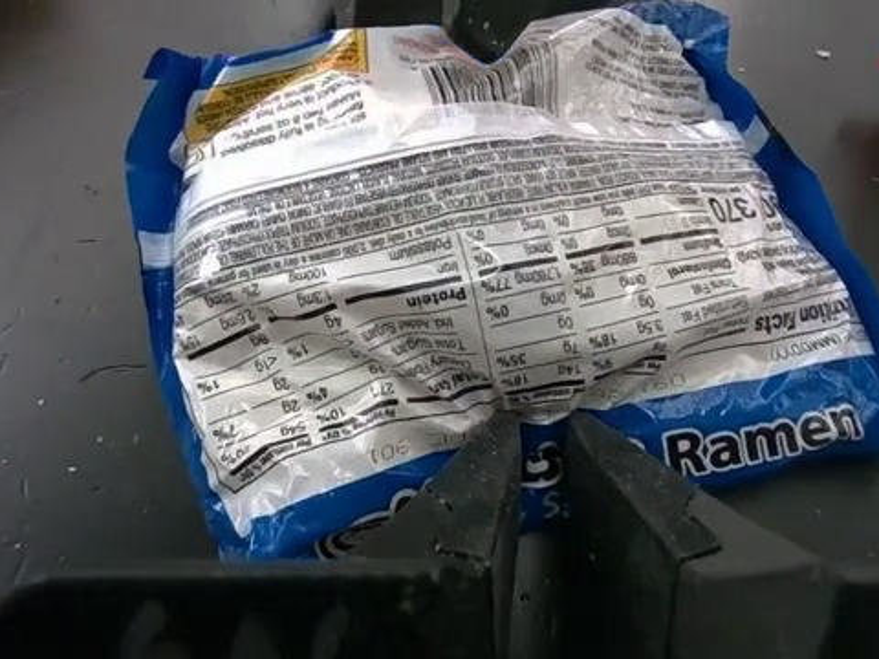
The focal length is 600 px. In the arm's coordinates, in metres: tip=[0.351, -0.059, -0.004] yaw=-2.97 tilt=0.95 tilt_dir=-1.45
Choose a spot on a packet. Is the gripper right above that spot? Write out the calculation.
Packet: pixel (456, 238)
Where the gripper would land: (543, 438)
Offset right in the image ≈ -0.018 m
Offset up in the image ≈ 0.021 m
Image right, in the arm's axes = (cos(yaw), sin(yaw)) = (cos(-2.97), sin(-2.97)) = (-0.985, -0.171)
Image up, in the arm's axes = (-sin(yaw), cos(yaw)) = (0.171, -0.985)
Move = offset right * image right + offset up * image up = -0.018 * (-0.985, -0.171) + 0.021 * (0.171, -0.985) = (0.021, -0.018) m
Target = tip + move = (0.351, -0.059) + (0.021, -0.018) = (0.372, -0.077) m
Distance to move = sqrt(0.021^2 + (-0.018)^2) = 0.028 m
Lined up (within 0.02 m)? 0.028 >= 0.02, so no
